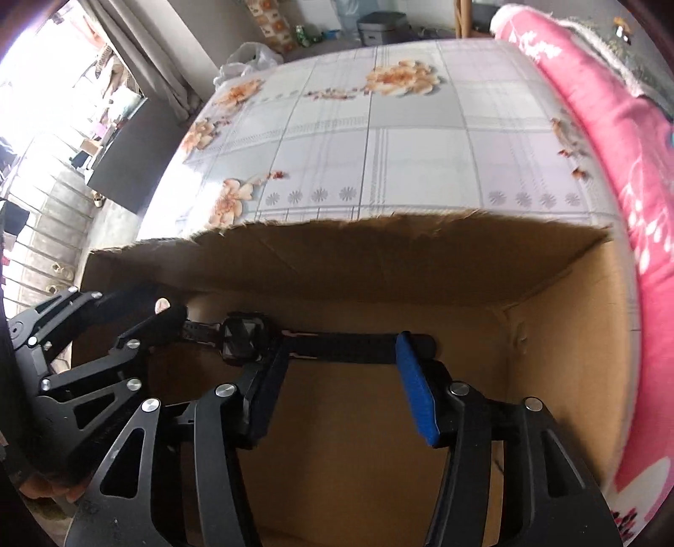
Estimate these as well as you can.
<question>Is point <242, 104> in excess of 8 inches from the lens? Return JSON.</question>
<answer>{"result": true}</answer>
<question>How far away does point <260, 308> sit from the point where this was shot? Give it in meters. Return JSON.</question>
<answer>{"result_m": 0.200}</answer>
